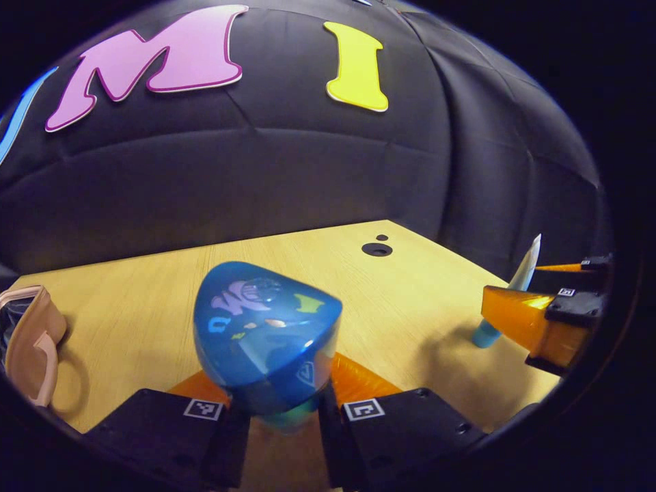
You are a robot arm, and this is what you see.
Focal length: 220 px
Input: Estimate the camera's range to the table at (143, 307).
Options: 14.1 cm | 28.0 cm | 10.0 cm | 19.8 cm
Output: 19.8 cm
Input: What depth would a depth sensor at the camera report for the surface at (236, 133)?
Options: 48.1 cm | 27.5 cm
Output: 27.5 cm
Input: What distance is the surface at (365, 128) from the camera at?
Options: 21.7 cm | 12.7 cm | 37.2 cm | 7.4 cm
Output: 37.2 cm
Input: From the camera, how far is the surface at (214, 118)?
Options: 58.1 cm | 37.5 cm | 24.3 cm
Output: 24.3 cm
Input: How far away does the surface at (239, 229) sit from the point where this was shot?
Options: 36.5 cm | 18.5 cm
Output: 36.5 cm
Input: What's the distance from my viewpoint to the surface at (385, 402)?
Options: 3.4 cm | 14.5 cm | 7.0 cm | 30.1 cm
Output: 7.0 cm
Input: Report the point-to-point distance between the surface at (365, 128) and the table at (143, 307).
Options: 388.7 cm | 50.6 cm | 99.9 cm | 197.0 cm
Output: 50.6 cm
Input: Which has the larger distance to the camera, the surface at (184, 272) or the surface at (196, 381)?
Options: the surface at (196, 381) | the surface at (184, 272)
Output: the surface at (184, 272)
